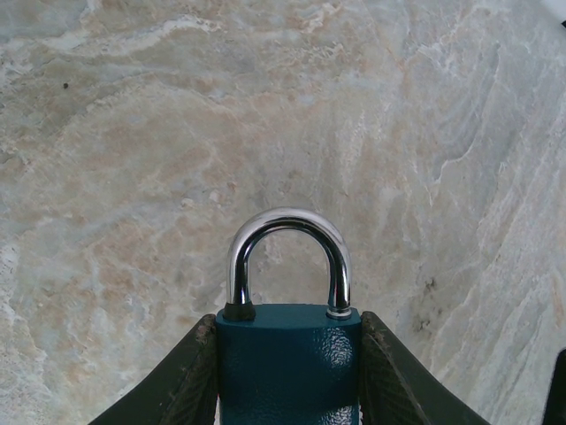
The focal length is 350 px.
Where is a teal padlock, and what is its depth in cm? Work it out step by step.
Pixel: (289, 356)
Opposite edges: (217, 316), (359, 316)
Apparent size = 359 − 217 = 142 px
Actual size ≈ 3.6 cm
Depth = focal length × actual size ÷ apparent size = 350 × 3.6 ÷ 142 = 8.9 cm
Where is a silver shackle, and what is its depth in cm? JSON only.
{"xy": [279, 219], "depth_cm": 8.3}
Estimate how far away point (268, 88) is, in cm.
22.2
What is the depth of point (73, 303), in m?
0.171
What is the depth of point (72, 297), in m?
0.171
